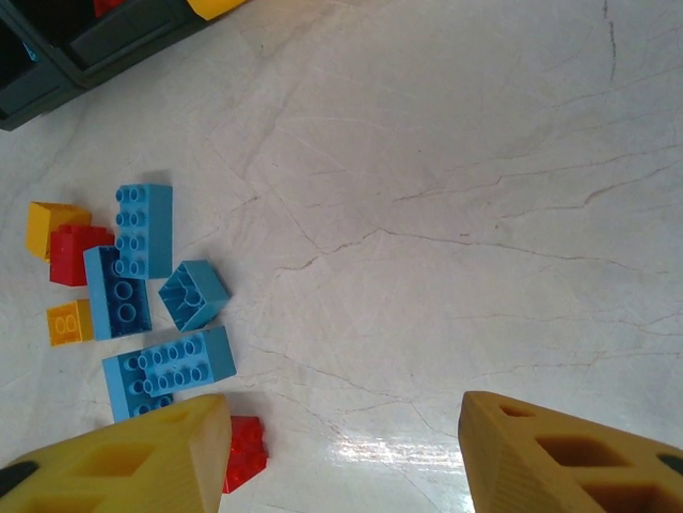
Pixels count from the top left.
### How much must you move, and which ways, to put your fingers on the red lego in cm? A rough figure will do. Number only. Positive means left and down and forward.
+5, +13, +10

